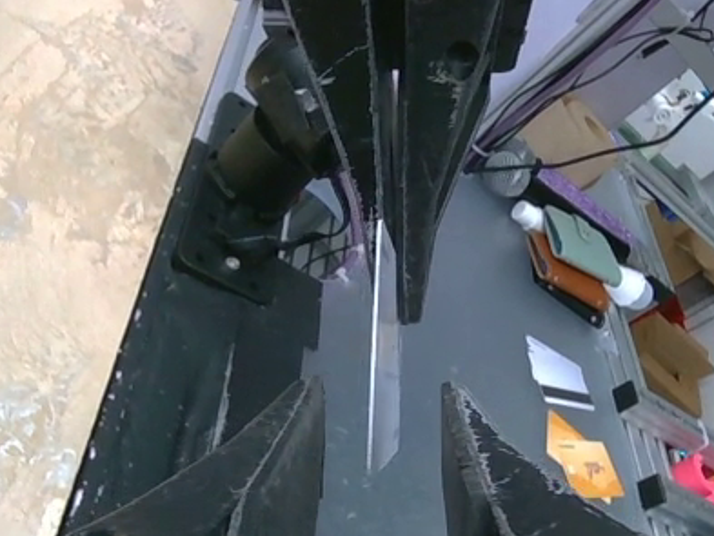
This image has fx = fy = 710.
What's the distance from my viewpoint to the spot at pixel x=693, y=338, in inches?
104.0 inches or so.
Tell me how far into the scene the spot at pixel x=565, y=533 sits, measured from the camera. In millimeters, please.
About 72 millimeters from the camera.
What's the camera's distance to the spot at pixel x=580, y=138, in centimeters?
About 87.5 centimeters.
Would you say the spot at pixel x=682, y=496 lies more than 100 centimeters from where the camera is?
no
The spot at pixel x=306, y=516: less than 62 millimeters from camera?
no
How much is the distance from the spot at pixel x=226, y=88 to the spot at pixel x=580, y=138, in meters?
approx 0.474 meters
